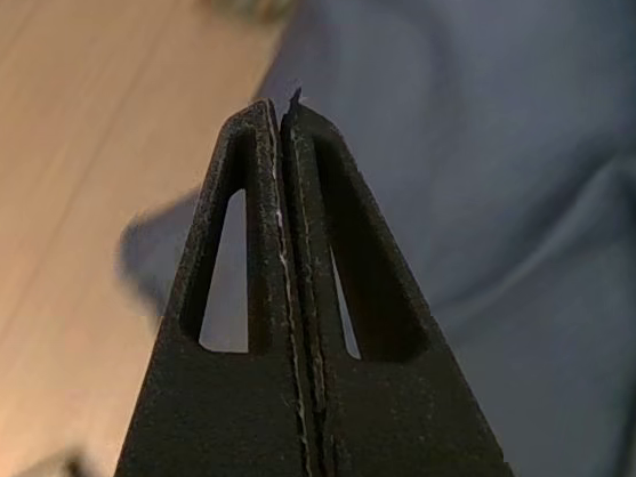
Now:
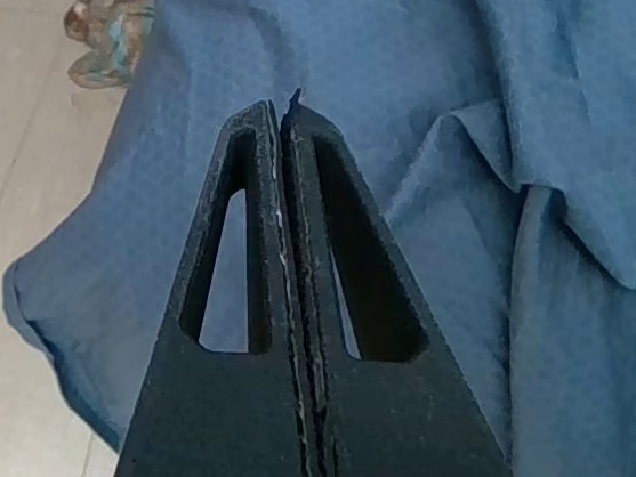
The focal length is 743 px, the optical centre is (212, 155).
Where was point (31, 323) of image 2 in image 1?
[143, 287]
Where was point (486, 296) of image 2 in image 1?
[624, 358]
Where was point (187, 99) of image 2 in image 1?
[328, 93]
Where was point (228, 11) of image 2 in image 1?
[385, 2]
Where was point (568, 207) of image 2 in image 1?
out of view
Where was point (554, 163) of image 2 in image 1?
out of view
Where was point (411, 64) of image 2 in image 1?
[584, 92]
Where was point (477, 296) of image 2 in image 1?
[613, 356]
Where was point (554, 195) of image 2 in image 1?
out of view
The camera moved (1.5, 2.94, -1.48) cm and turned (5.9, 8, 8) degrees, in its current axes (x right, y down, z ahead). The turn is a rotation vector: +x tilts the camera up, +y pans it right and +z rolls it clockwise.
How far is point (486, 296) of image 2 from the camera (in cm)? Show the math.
Same point in image 1: (624, 358)
Lens distortion: small
Without the rotation = (624, 358) rotated by (-5.9, -8, -8) degrees = (535, 375)
Parallax in y = 375 - 296 = 79 px
Pixels from centre = 375 - 155 = 220 px
Depth = (focal length · move down - pixels from centre · move ahead) / parallax = (743 · 2.94 - 220 · (-1.48)) / 79 = (2184.42 - (-325.6)) / 79 = 2510.02 / 79 = 31.8 cm
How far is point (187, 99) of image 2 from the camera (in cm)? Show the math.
Same point in image 1: (328, 93)
Lens distortion: small
Without the rotation = (328, 93) rotated by (-5.9, -8, -8) degrees = (219, 162)
Parallax in y = 162 - 99 = 63 px
Pixels from centre = 162 - 155 = 7 px
Depth = (focal length · move down - pixels from centre · move ahead) / parallax = (743 · 2.94 - 7 · (-1.48)) / 63 = (2184.42 - (-10.36)) / 63 = 2194.78 / 63 = 34.8 cm
